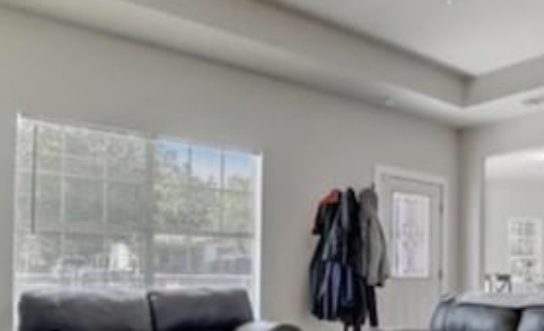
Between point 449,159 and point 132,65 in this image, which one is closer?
point 132,65

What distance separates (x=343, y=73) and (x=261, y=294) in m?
2.06

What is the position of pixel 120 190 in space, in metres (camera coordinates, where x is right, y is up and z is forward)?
(-1.10, -0.22, 4.72)

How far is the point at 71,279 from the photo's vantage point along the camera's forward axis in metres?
4.48

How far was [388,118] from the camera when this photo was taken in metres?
6.08

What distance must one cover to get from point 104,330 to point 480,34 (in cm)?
364

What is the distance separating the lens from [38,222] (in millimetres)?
4406

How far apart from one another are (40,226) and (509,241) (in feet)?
24.8

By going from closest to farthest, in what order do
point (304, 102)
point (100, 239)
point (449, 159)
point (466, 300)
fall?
point (466, 300) → point (100, 239) → point (304, 102) → point (449, 159)

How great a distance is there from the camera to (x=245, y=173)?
530cm

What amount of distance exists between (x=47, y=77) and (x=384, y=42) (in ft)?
8.50

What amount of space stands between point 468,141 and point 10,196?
4649mm

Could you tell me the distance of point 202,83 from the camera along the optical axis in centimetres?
508

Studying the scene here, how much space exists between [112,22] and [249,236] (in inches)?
77.3

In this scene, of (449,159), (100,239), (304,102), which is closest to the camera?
(100,239)

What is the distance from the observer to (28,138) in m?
4.47

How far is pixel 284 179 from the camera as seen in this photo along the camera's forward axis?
17.6 ft

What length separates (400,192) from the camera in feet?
20.2

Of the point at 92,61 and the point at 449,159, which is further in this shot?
the point at 449,159

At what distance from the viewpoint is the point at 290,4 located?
4.60m

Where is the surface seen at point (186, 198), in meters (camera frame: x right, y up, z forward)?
(-0.66, -0.30, 4.99)

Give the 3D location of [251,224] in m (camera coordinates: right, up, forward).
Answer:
(-0.15, -0.54, 5.26)
